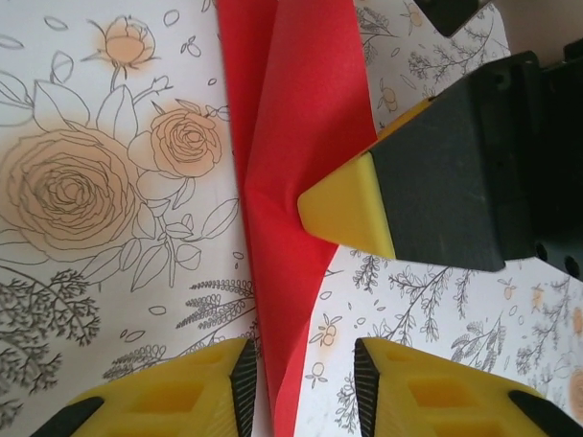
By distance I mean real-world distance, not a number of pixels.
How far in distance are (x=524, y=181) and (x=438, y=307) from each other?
107 mm

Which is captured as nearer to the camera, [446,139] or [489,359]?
[446,139]

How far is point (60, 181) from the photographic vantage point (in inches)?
4.55

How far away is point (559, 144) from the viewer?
0.105m

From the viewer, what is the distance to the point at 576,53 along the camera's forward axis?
0.105m

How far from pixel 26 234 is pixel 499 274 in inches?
9.92

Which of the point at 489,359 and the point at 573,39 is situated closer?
the point at 573,39

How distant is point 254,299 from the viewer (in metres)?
0.144

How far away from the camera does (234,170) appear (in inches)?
5.83

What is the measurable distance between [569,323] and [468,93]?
0.890ft

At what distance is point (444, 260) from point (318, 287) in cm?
4.9

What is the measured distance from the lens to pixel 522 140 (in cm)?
11.3

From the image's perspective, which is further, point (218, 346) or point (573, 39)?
point (573, 39)

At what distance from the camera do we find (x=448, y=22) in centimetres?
13.8

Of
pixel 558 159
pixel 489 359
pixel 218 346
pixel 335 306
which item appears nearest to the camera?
pixel 218 346

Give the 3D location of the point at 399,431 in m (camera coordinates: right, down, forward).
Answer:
(0.017, 0.033, 0.057)

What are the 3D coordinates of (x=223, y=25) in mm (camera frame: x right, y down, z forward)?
(-28, -79, 152)

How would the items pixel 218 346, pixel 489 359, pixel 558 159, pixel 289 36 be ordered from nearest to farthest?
pixel 218 346 → pixel 558 159 → pixel 289 36 → pixel 489 359

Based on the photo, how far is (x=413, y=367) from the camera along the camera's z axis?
7.2 centimetres

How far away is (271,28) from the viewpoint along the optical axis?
16.7 centimetres

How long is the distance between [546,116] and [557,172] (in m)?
0.017

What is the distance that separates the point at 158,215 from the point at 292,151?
0.175ft

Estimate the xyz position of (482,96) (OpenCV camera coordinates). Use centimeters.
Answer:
(5.6, -3.6, 10.8)
